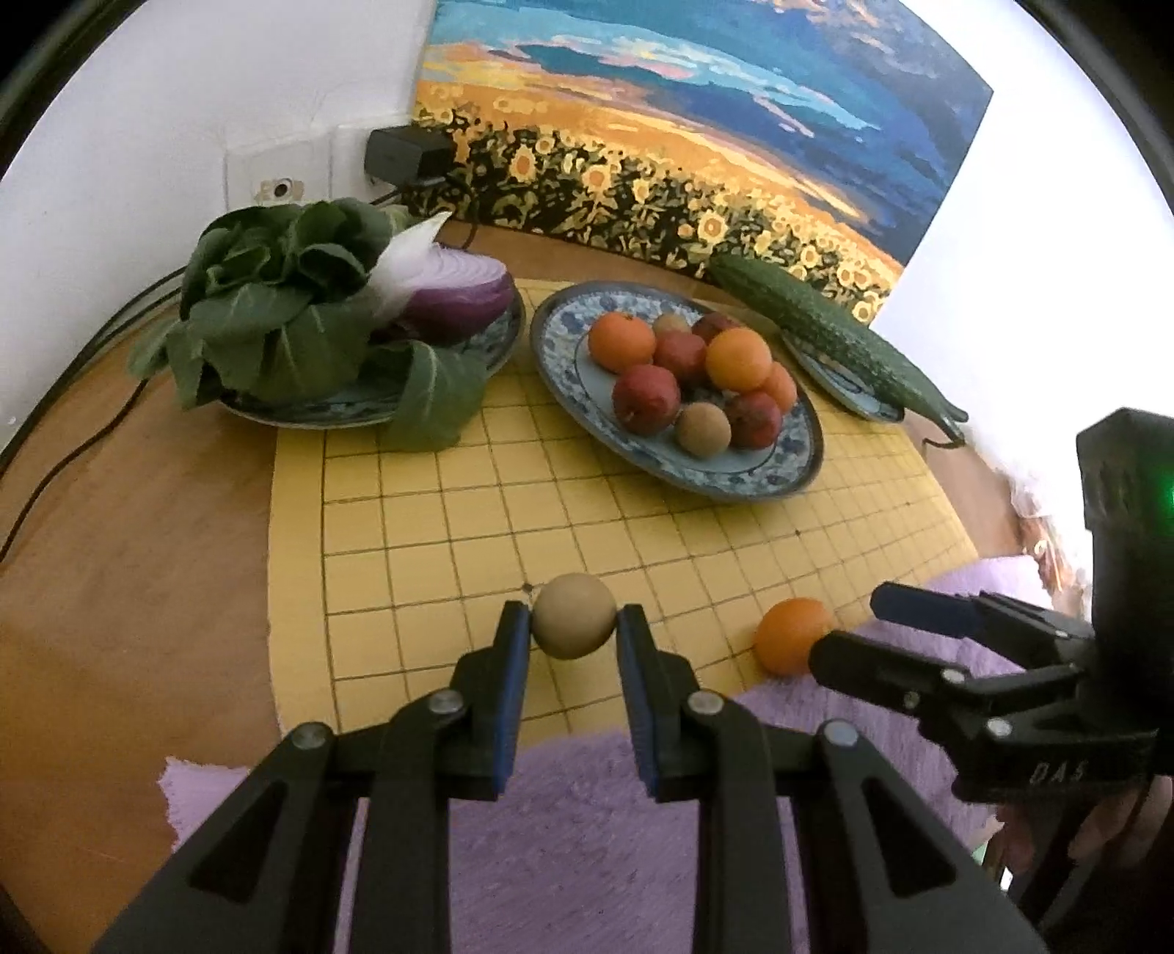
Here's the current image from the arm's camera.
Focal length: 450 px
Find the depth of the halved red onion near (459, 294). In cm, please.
It's roughly 16.5 centimetres from the lens.
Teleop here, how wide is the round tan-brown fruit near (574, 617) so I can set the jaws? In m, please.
Maybe 0.023 metres.
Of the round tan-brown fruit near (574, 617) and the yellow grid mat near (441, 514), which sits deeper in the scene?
The yellow grid mat lies farther out.
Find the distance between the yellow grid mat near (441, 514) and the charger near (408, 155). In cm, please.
I'd say 28.0 centimetres.
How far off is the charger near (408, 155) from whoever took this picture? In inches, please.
It's about 9.6 inches away.
